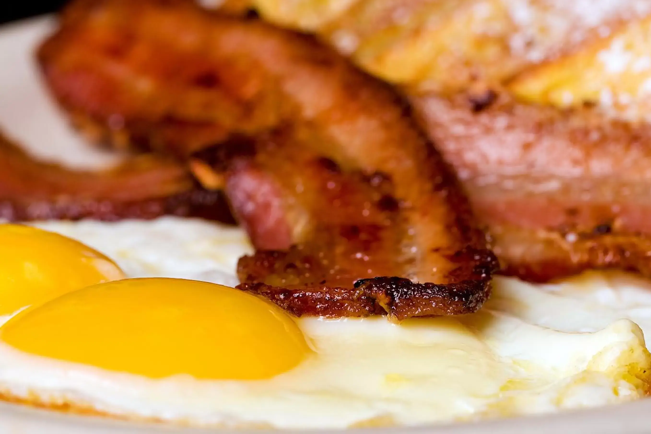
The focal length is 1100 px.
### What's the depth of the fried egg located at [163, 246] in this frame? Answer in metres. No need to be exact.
0.17 m.

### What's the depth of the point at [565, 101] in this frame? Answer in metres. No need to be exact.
0.19 m.

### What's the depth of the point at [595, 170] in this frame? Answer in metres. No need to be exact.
0.18 m.

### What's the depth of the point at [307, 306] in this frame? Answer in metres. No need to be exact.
0.15 m.

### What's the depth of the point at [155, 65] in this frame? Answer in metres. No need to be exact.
0.22 m.

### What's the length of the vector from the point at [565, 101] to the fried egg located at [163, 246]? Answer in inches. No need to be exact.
3 in.

